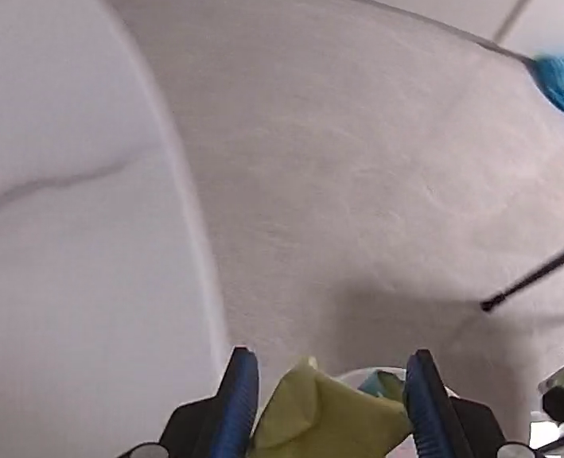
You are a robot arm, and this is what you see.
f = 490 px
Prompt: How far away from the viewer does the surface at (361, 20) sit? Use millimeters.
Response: Roughly 1823 millimeters.

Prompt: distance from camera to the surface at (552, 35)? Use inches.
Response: About 73.7 inches from the camera.

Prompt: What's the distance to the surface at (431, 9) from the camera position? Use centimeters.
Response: Close to 187.1 centimeters.

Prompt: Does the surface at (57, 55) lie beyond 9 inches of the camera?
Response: yes

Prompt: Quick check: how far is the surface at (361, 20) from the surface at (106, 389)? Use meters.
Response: Just about 1.885 meters.

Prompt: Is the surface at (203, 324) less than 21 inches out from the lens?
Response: yes

